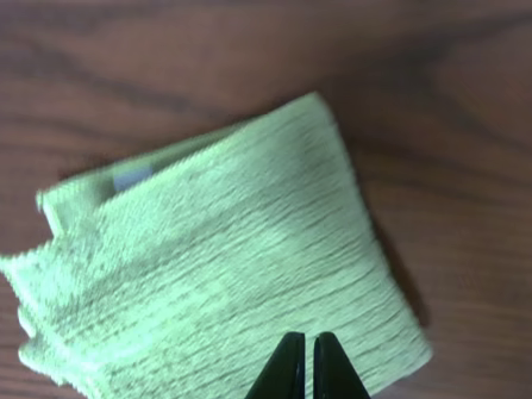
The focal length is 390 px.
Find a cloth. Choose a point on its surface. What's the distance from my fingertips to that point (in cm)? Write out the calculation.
Where the fingertips would meet: at (304, 352), depth ≈ 9.5 cm
Cloth: at (211, 254), depth ≈ 19.0 cm
Forward = object depth - fingertip depth = 19.0 - 9.5 = 9.5 cm
Right of the fingertips ≈ -4.7 cm
Down from the fingertips ≈ -1.5 cm
Distance = √(forward² + right² + down²) = √(9.5² + (-4.7)² + (-1.5)²) = 10.7 cm
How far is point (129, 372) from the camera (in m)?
0.199
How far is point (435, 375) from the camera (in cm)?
19.7
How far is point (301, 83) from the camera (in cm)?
19.8
